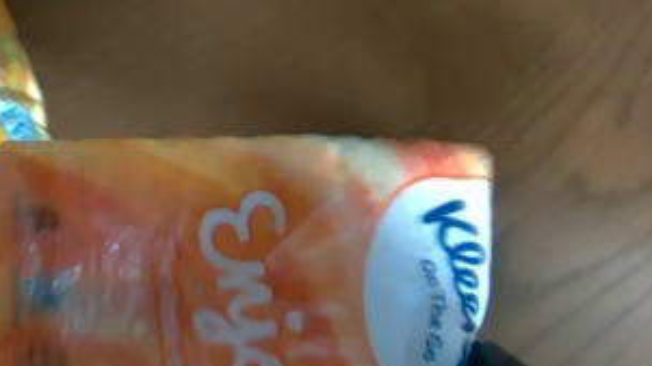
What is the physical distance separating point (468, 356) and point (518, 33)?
28.5 centimetres

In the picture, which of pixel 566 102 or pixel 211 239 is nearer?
pixel 211 239

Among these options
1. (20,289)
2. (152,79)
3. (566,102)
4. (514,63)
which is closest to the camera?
(20,289)

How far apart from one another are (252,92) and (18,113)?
95mm

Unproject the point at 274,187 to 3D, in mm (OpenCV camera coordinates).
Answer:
(-7, 0, 87)

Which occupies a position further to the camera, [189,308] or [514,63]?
[514,63]

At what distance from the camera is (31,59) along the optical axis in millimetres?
216

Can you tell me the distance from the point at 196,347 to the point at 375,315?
0.072 feet

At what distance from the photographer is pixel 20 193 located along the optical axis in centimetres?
8.0

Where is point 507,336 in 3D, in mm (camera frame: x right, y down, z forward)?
(81, 70, 342)

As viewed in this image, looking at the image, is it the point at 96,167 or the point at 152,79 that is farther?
the point at 152,79

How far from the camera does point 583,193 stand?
37.7 cm

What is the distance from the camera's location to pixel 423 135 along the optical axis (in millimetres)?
314

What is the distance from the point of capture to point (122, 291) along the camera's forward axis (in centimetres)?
8.1

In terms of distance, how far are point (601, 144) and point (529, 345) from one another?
11.3 centimetres

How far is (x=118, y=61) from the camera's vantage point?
23.3 cm

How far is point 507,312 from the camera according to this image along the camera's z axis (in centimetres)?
34.3

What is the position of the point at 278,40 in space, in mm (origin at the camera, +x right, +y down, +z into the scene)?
(-19, -56, 270)

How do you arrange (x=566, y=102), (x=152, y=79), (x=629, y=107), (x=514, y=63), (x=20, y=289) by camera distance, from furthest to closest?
(x=629, y=107) > (x=566, y=102) > (x=514, y=63) > (x=152, y=79) > (x=20, y=289)

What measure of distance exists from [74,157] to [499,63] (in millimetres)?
288

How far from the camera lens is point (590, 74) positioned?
0.382m

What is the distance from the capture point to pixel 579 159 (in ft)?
1.233

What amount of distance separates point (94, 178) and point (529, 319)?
0.302 meters
